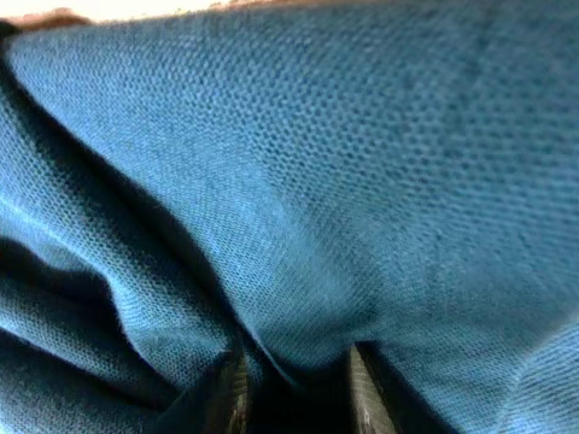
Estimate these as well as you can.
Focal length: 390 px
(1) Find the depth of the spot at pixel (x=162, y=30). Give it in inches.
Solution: The spot at pixel (x=162, y=30) sits about 2.5 in away.
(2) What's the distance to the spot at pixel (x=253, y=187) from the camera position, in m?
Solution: 0.071 m or so.
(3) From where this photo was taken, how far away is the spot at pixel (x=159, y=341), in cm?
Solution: Around 9.8 cm.
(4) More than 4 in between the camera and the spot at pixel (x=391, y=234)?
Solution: No.
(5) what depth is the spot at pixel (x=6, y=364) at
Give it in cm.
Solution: The depth is 11.4 cm.
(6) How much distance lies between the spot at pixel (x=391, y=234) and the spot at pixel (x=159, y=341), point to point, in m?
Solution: I get 0.065 m.
